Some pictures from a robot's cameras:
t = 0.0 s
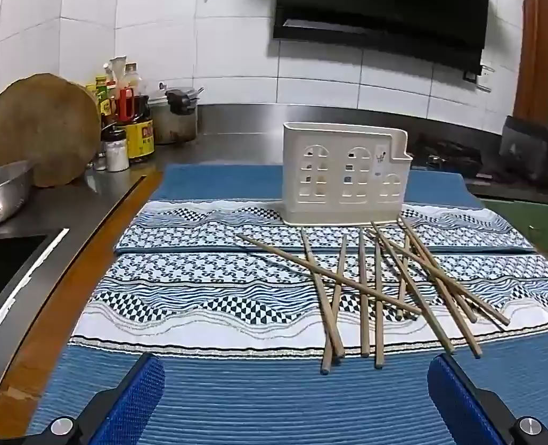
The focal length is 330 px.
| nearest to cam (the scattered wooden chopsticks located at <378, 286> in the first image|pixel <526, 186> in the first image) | The scattered wooden chopsticks located at <378, 286> in the first image |
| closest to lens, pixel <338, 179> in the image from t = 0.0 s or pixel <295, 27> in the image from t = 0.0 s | Pixel <338, 179> in the image from t = 0.0 s |
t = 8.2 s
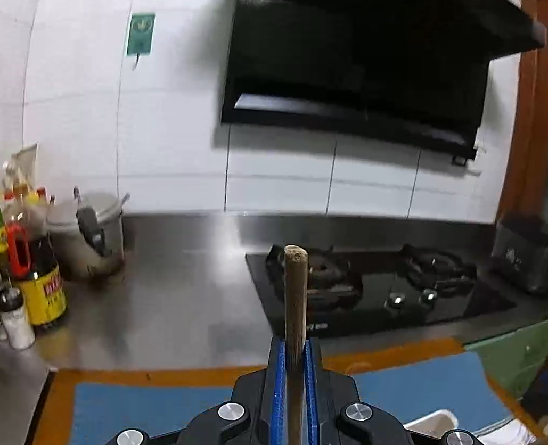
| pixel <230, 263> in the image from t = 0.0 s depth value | 38.7 cm |
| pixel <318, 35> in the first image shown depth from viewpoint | 107.6 cm |
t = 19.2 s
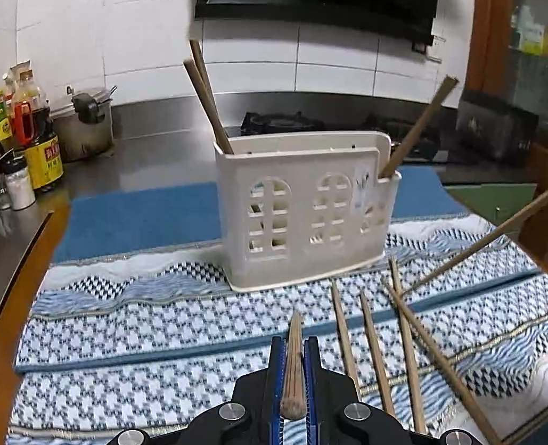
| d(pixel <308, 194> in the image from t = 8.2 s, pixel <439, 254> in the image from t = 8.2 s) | 47.6 cm |
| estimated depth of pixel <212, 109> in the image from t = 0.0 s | 120.7 cm |
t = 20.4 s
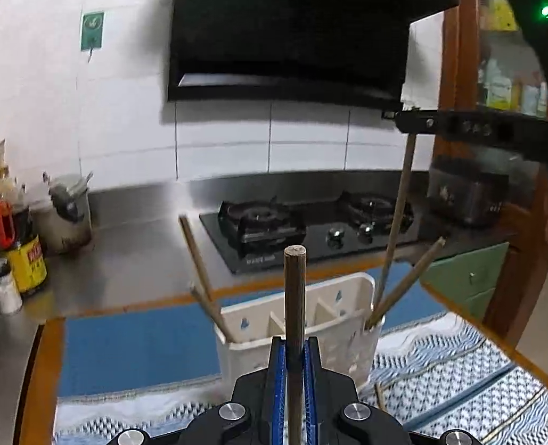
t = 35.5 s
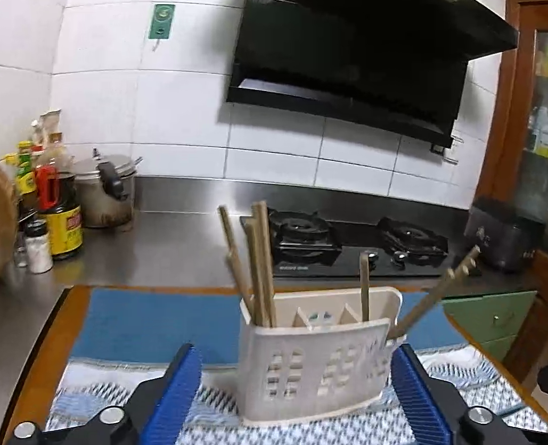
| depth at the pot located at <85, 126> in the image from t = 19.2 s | 76.0 cm |
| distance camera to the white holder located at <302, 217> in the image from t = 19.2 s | 30.8 cm |
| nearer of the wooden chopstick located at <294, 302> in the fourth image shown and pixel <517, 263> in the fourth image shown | The wooden chopstick located at <294, 302> in the fourth image shown |
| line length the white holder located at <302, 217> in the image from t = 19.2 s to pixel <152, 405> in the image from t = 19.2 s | 21.1 cm |
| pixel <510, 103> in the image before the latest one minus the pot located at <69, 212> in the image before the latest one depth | 42.1 cm |
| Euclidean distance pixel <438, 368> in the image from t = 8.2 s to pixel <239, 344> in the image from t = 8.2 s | 36.4 cm |
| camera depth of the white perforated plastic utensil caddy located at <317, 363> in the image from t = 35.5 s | 30.5 cm |
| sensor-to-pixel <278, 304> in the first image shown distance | 32.7 cm |
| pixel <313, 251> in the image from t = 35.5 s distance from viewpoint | 90.0 cm |
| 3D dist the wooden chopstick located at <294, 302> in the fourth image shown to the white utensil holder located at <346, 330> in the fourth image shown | 23.5 cm |
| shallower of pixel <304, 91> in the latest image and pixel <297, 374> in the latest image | Pixel <297, 374> in the latest image |
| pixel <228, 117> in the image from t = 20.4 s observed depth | 106.6 cm |
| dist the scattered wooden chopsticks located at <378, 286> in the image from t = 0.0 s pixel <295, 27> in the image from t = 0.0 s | 106.7 cm |
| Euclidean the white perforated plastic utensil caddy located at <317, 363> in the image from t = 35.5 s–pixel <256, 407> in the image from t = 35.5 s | 8.6 cm |
